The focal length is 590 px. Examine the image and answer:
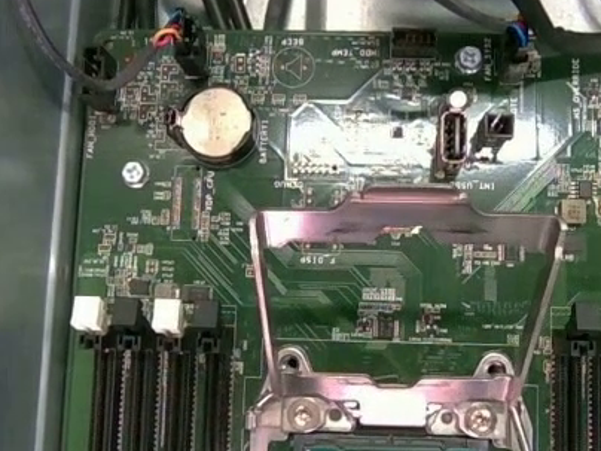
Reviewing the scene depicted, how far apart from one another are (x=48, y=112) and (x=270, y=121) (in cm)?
5.9

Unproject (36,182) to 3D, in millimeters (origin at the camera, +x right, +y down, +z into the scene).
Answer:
(-68, -11, 159)

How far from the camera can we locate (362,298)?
16.1 centimetres

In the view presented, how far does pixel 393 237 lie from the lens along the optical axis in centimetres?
16.3

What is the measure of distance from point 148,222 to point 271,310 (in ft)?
0.143

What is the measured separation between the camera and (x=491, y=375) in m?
0.152

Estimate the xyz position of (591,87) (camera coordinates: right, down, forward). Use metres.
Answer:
(0.083, -0.040, 0.164)

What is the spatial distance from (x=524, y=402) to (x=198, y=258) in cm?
9.8

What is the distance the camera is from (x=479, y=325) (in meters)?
0.156

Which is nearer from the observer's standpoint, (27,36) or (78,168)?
(27,36)

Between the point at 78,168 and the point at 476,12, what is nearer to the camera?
the point at 476,12

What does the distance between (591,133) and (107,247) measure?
141 mm

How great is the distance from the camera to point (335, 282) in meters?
0.163

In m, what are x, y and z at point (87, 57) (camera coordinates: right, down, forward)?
(-0.059, -0.046, 0.171)

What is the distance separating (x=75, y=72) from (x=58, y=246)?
4.7 cm

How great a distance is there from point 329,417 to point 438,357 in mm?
33

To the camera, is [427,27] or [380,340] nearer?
[380,340]

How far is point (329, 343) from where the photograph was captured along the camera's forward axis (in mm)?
160

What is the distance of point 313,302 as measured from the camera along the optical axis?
162mm

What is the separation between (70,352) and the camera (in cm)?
16.5

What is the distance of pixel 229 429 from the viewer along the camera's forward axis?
0.518ft
